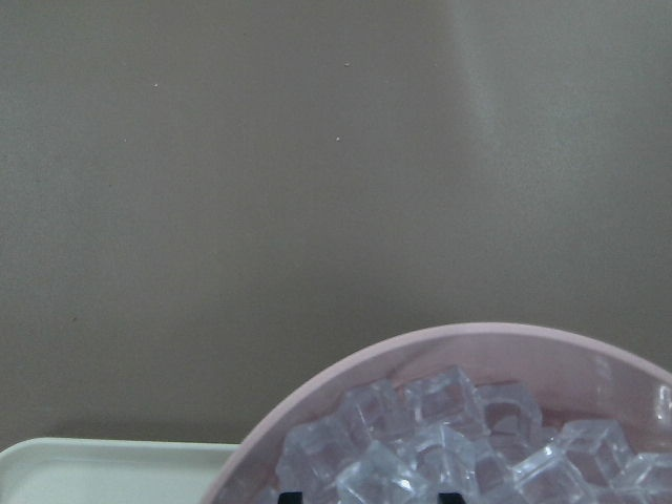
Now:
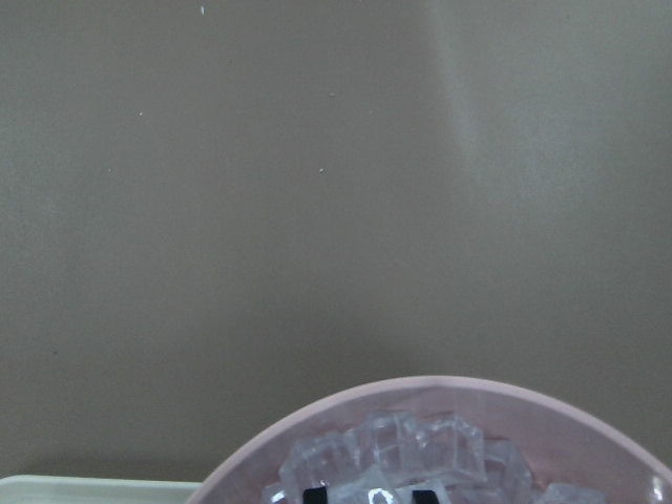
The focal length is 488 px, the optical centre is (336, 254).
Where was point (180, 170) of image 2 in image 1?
[196, 139]
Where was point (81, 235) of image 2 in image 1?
[99, 204]
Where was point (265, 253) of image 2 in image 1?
[283, 220]
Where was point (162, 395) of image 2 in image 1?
[183, 360]
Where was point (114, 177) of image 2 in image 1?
[131, 146]
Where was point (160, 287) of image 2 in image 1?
[179, 254]
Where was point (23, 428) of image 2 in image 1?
[45, 393]
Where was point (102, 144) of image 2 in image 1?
[117, 113]
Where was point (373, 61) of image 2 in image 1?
[389, 30]
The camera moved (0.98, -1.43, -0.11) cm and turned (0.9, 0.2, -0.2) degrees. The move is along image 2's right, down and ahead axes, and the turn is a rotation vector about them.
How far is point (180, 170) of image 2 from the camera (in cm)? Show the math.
Same point in image 1: (196, 139)
Lens distortion: small
With the camera's turn undone = (196, 139) rotated by (-0.9, -0.2, 0.2) degrees = (195, 146)
Parallax in y = 146 − 170 = -24 px
Pixels from centre = 146 − 254 = -108 px
Depth = (focal length × move down − pixels from centre × move ahead) ÷ parallax = (488 × (-1.43) − (-108) × (-0.11)) ÷ (-24) = (-697.84 − 11.88) ÷ (-24) = -709.72 ÷ (-24) = 29.6 cm
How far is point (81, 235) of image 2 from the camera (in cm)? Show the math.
Same point in image 1: (99, 204)
Lens distortion: small
With the camera's turn undone = (99, 204) rotated by (-0.9, -0.2, 0.2) degrees = (97, 211)
Parallax in y = 211 − 235 = -24 px
Pixels from centre = 211 − 254 = -43 px
Depth = (focal length × move down − pixels from centre × move ahead) ÷ parallax = (488 × (-1.43) − (-43) × (-0.11)) ÷ (-24) = (-697.84 − 4.73) ÷ (-24) = -702.57 ÷ (-24) = 29.3 cm
